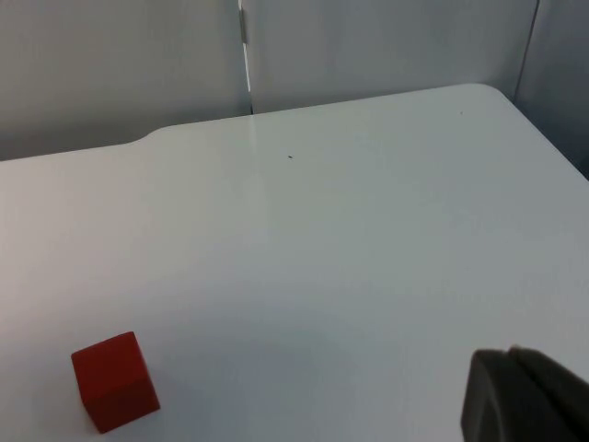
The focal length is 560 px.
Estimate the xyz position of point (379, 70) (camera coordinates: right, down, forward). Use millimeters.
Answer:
(124, -240, 811)

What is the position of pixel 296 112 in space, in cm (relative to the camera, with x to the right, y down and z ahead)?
(0.5, -17.8, 80.3)

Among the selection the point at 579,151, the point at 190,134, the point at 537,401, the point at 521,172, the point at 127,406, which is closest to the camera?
the point at 537,401

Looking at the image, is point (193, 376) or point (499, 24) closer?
point (193, 376)

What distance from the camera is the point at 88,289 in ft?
1.841

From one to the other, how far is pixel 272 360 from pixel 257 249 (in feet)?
0.472

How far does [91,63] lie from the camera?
73.7 cm

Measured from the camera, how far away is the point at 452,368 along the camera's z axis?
18.63 inches

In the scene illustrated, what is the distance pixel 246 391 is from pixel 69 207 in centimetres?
34.0

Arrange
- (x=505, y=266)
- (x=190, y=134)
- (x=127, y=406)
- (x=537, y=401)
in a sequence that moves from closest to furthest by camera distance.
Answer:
(x=537, y=401)
(x=127, y=406)
(x=505, y=266)
(x=190, y=134)

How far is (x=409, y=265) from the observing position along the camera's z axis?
22.25 inches

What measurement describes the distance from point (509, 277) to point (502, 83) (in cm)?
42.9

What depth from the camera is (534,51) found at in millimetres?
832

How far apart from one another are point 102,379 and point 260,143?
0.412 m

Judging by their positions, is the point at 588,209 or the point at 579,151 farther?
the point at 579,151

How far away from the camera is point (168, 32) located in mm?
727

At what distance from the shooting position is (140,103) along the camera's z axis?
0.785 metres

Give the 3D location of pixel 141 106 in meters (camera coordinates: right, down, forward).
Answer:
(-0.213, -0.183, 0.788)

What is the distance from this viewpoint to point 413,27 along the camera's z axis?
777mm

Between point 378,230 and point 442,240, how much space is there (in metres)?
0.067

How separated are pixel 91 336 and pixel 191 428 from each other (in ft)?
0.464

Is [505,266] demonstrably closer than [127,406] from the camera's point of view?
No

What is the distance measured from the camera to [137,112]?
0.793 m
